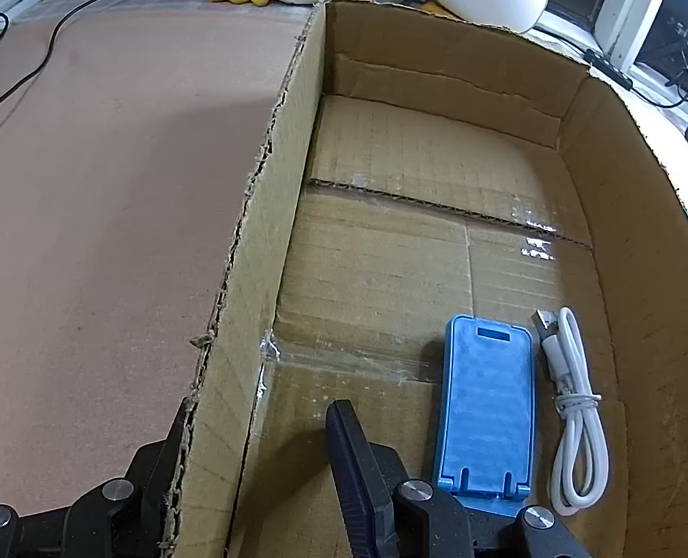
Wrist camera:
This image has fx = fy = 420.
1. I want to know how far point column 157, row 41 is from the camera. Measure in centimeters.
roughly 26 cm
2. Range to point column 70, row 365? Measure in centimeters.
roughly 13 cm
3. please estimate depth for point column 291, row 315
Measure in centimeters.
roughly 15 cm
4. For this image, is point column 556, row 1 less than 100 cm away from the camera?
yes
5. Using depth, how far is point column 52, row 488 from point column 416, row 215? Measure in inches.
roughly 7 in
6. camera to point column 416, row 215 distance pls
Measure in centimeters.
roughly 19 cm
